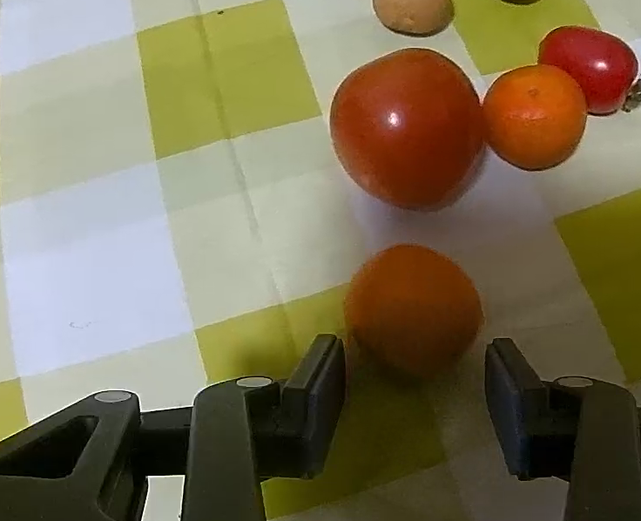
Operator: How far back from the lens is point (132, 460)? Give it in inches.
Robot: 3.7
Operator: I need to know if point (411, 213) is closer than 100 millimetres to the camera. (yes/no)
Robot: no
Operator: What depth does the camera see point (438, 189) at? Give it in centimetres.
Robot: 17.6
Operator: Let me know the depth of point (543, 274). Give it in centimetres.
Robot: 18.5
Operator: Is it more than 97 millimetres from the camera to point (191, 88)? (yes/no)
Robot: yes
